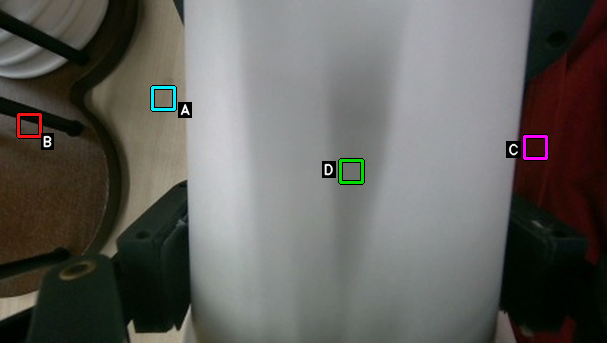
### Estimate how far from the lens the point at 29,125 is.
Around 16.0 centimetres.

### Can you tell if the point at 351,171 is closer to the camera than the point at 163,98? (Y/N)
Y.

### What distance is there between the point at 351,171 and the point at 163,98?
The distance is about 15.1 centimetres.

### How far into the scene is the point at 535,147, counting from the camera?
Looks like 17.8 centimetres.

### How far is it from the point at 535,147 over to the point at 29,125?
roughly 27.8 centimetres

